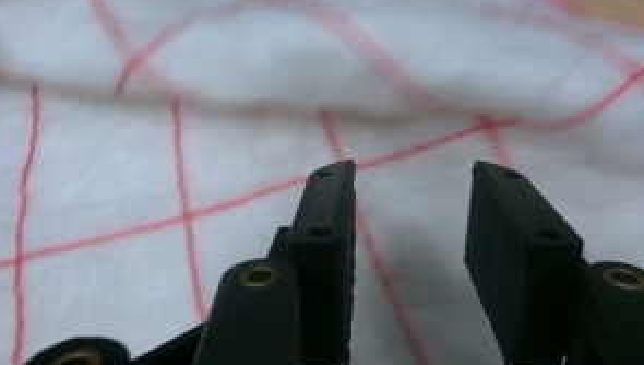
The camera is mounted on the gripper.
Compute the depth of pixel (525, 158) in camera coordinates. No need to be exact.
around 13 cm

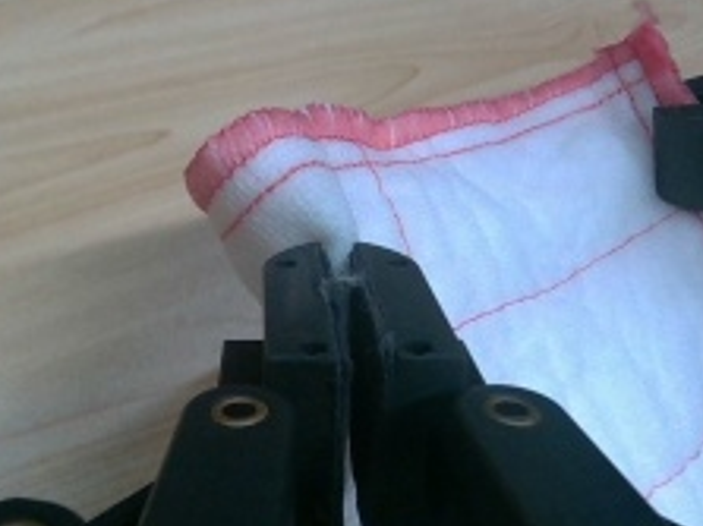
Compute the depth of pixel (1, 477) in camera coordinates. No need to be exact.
around 13 cm

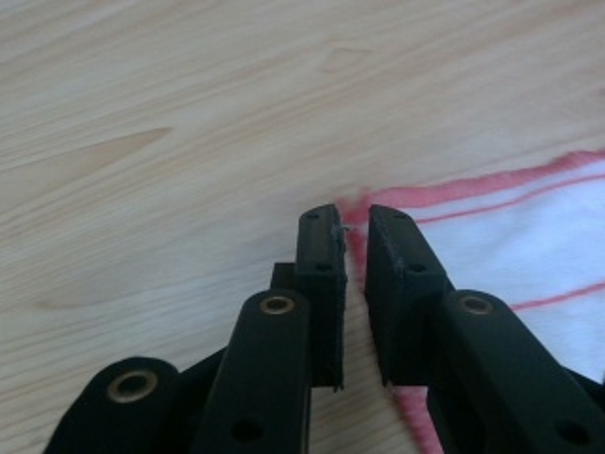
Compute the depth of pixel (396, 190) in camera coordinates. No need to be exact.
around 14 cm

